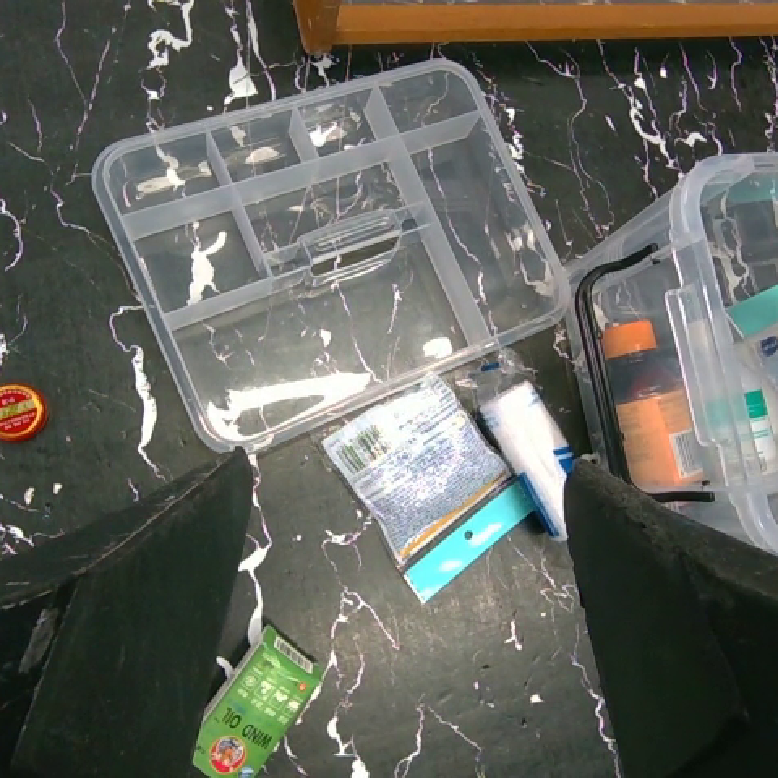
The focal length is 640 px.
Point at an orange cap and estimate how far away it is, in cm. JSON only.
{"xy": [634, 336], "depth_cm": 33.1}
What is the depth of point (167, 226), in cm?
30.9
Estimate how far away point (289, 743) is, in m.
0.296
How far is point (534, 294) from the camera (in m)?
0.362
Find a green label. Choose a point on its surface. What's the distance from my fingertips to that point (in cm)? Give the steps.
Where the fingertips would meet: at (403, 474), depth ≈ 14.9 cm
Green label: at (258, 704), depth ≈ 27.4 cm
Ahead = object depth − fingertip depth = 27.4 − 14.9 = 12.5 cm
Right of the fingertips ≈ -6.5 cm
Down from the fingertips ≈ 11.6 cm
Straight-line distance = √(ahead² + right² + down²) = √(12.5² + (-6.5)² + 11.6²) = 18.2 cm
